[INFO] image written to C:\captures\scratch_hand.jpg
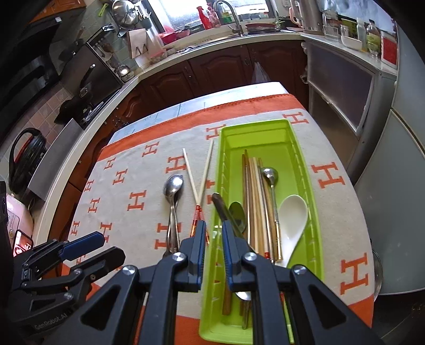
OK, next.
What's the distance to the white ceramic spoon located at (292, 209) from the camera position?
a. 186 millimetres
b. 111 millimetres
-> a. 186 millimetres
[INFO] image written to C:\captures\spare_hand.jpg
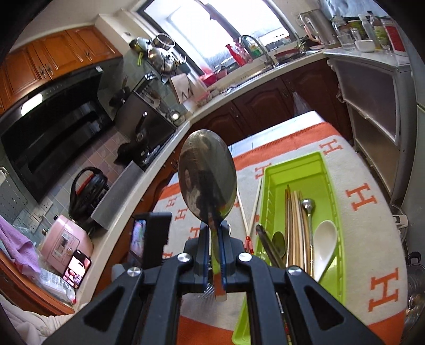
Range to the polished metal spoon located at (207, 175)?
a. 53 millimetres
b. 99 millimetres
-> b. 99 millimetres
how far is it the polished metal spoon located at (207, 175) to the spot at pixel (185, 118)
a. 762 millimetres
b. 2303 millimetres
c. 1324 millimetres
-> c. 1324 millimetres
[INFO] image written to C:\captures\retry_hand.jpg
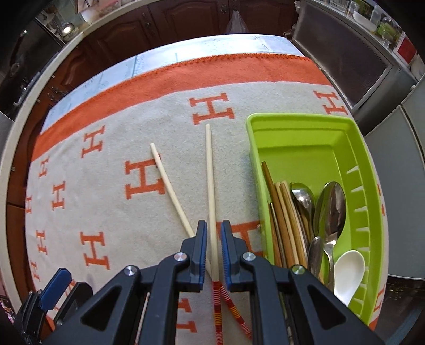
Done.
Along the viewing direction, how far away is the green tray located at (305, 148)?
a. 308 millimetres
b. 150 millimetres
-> b. 150 millimetres
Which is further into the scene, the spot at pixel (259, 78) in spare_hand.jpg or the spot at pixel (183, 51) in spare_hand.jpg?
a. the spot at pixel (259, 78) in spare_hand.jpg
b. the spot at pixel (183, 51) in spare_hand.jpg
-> b. the spot at pixel (183, 51) in spare_hand.jpg
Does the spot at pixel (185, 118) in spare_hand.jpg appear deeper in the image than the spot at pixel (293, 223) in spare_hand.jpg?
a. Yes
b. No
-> a. Yes
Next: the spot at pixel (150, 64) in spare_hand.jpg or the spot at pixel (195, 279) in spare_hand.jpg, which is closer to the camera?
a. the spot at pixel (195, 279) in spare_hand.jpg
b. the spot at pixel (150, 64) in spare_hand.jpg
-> a. the spot at pixel (195, 279) in spare_hand.jpg
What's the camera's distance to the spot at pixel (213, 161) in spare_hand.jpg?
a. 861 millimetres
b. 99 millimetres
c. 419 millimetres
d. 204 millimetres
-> b. 99 millimetres
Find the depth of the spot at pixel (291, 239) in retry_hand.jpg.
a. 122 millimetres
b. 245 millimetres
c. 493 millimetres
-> a. 122 millimetres
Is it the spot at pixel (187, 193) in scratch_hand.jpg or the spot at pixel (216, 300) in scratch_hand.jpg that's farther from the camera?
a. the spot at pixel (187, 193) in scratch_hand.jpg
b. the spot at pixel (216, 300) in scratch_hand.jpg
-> a. the spot at pixel (187, 193) in scratch_hand.jpg
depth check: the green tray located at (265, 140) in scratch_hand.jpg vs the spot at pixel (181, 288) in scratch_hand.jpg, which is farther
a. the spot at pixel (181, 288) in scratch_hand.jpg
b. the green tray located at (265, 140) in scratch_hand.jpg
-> b. the green tray located at (265, 140) in scratch_hand.jpg
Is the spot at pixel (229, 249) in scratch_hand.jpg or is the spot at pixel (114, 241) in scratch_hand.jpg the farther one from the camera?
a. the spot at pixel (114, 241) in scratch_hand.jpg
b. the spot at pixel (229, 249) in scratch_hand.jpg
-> a. the spot at pixel (114, 241) in scratch_hand.jpg
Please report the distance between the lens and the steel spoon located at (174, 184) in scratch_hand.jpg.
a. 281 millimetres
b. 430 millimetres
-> a. 281 millimetres
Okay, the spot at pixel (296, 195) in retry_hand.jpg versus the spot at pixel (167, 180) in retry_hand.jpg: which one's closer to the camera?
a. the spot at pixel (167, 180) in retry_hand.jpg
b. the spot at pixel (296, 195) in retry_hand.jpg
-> b. the spot at pixel (296, 195) in retry_hand.jpg
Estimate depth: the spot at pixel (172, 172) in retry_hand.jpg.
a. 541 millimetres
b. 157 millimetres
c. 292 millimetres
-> b. 157 millimetres
